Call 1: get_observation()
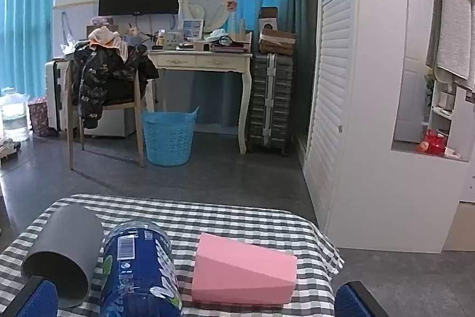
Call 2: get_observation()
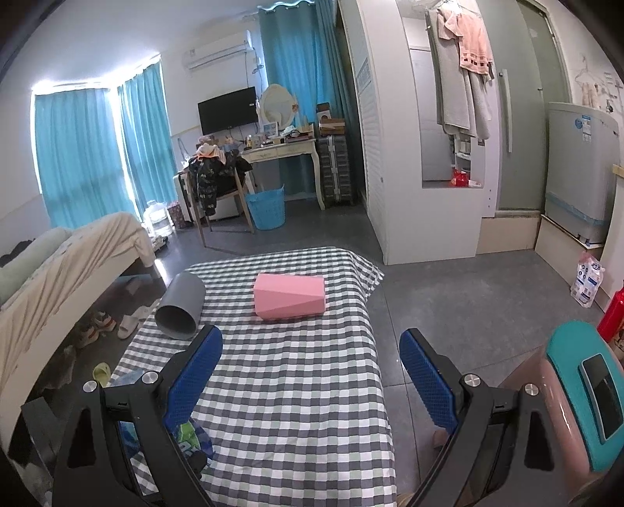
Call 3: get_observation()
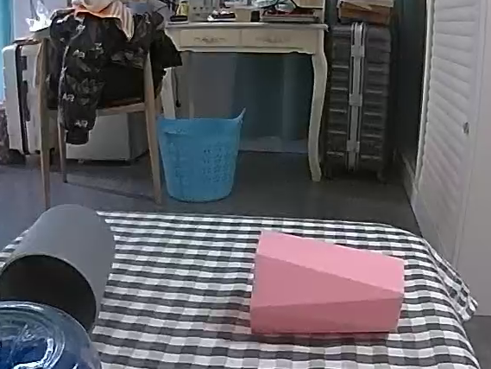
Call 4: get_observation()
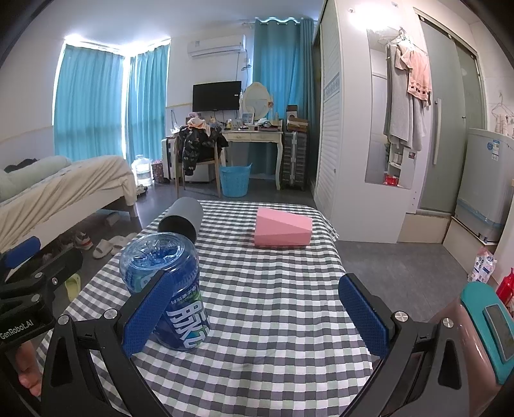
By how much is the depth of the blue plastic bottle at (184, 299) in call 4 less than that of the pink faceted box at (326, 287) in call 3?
192 millimetres
